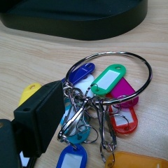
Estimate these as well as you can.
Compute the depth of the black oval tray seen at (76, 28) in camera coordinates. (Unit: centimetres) 20.5
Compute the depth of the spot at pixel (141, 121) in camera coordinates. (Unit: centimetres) 12.1
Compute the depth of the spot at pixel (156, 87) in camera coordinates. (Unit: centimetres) 13.8
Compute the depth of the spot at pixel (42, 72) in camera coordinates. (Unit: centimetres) 19.5
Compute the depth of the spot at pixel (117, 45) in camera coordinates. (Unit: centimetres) 19.2
